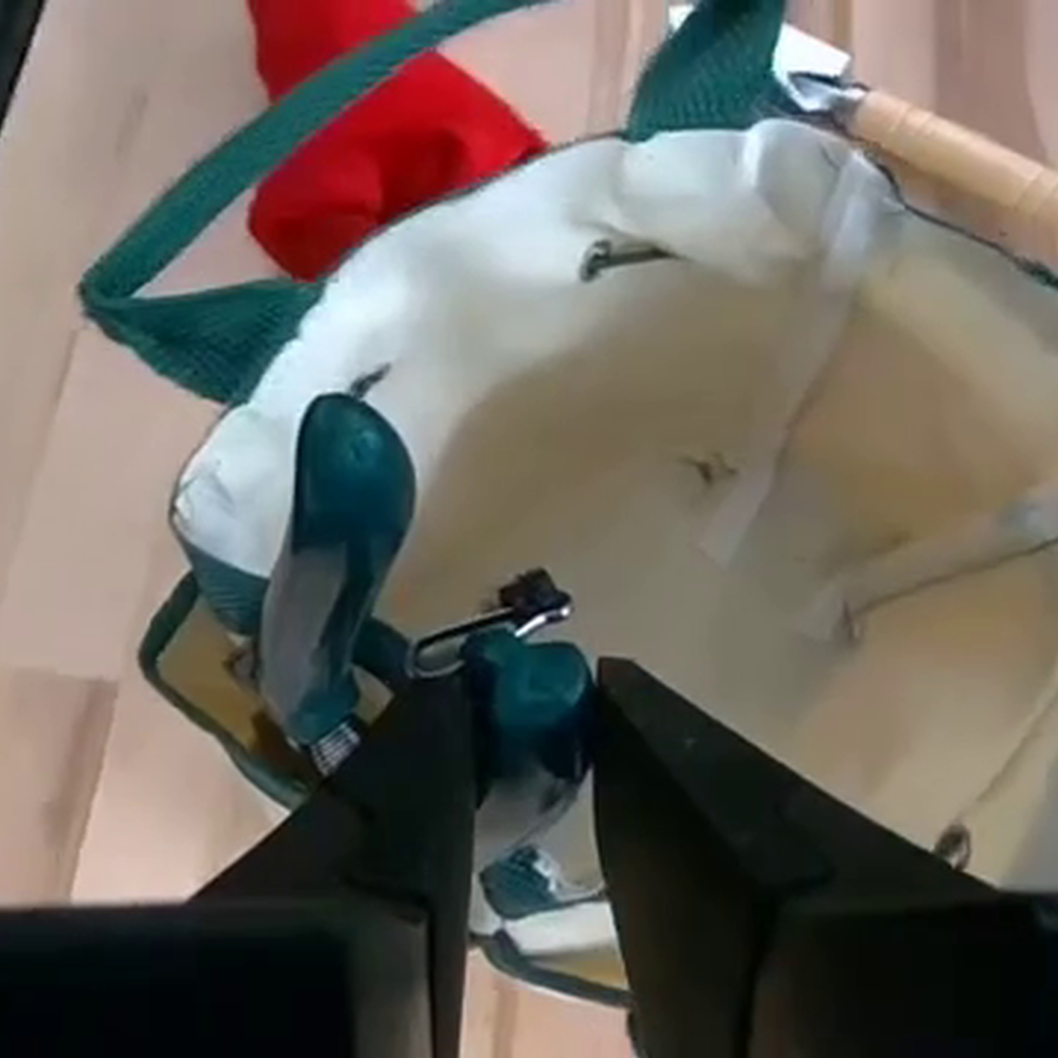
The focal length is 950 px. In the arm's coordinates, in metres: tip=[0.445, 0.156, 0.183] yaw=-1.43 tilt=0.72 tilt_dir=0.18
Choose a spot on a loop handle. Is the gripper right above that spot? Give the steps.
Loop handle: pixel (231, 296)
Spot straight below the gripper: (543, 693)
Gap right in the image ≈ -0.051 m
Gap up in the image ≈ 0.079 m
Image right, in the arm's axes = (cos(yaw), sin(yaw)) = (cos(-1.43), sin(-1.43)) = (0.140, -0.990)
Image up, in the arm's axes = (-sin(yaw), cos(yaw)) = (0.990, 0.140)
Move = gap right · image right + gap up · image up = -0.051 · (0.140, -0.990) + 0.079 · (0.990, 0.140) = (0.071, 0.062) m
Target = tip + move = (0.445, 0.156) + (0.071, 0.062) = (0.516, 0.218) m
Distance to move = √(0.071² + 0.062²) = 0.094 m
Lined up (within 0.02 m)? 0.094 ≥ 0.02, so no
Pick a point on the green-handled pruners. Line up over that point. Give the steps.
Green-handled pruners: pixel (331, 561)
Spot straight below the gripper: (543, 693)
Gap right in the image ≈ -0.024 m
Gap up in the image ≈ 0.016 m
Image right, in the arm's axes = (cos(yaw), sin(yaw)) = (cos(-1.43), sin(-1.43)) = (0.140, -0.990)
Image up, in the arm's axes = (-sin(yaw), cos(yaw)) = (0.990, 0.140)
Move = gap right · image right + gap up · image up = -0.024 · (0.140, -0.990) + 0.016 · (0.990, 0.140) = (0.012, 0.026) m
Target = tip + move = (0.445, 0.156) + (0.012, 0.026) = (0.457, 0.182) m
Distance to move = √(0.012² + 0.026²) = 0.029 m
Lined up already (within 0.02 m)? 0.029 ≥ 0.02, so no
